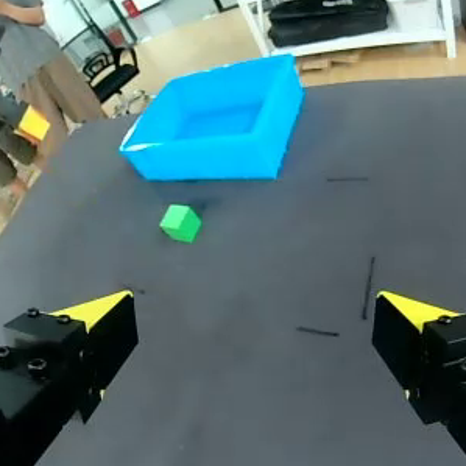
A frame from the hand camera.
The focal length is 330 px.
Q1. How wide is the green cube where the fingers would close on it, in centimetres? Use a full sentence.
A1. A grasp on the green cube requires a jaw opening of about 4.6 cm.

Q2. Quick one: depth of the blue box, in centimetres? Use a full sentence.
A2. The depth of the blue box is 35.8 cm.

Q3. Say the depth of the green cube. (Unit: centimetres) Use a full sentence.
A3. The distance between the camera and the green cube comes out to 35.8 cm.

